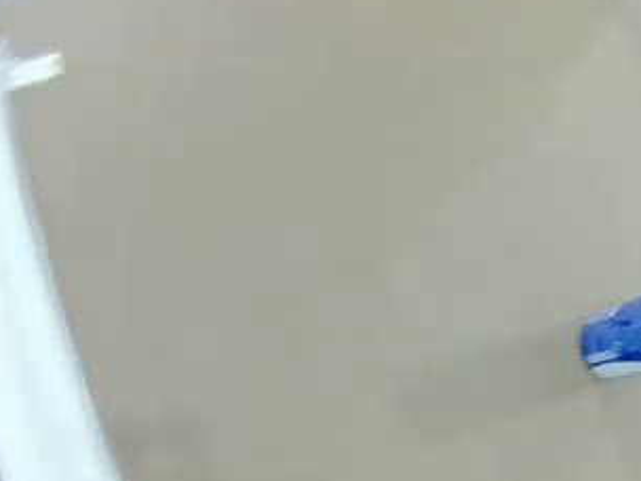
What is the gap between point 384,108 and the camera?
55.3 centimetres

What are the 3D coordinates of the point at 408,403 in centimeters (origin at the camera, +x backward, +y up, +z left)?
(-49.1, -10.7, -5.7)

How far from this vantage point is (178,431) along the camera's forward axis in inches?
17.93

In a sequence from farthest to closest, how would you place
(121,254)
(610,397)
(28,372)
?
(610,397), (121,254), (28,372)

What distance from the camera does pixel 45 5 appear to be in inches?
20.63

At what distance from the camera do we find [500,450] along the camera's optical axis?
0.495 metres

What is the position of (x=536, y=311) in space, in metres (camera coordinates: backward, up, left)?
(-0.532, -0.049, -0.155)

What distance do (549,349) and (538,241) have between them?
0.267 ft

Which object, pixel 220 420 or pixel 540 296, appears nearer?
pixel 220 420

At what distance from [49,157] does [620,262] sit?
0.426 m

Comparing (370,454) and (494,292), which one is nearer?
(370,454)

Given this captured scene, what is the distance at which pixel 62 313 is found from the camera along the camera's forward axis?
462 millimetres

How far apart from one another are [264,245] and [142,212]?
0.084 m

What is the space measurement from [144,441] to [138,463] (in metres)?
0.014

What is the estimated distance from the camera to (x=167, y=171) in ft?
1.655

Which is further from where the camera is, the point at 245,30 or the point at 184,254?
the point at 245,30

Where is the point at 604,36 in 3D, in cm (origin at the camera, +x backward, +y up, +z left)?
(-62.3, 18.5, -24.1)

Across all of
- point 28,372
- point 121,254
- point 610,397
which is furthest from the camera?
point 610,397

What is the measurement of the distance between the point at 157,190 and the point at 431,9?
26.1 cm

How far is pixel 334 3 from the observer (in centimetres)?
57.2

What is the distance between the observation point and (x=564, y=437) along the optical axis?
1.667 ft

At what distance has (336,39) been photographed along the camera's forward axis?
562mm

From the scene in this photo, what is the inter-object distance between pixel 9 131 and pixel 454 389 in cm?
35.0
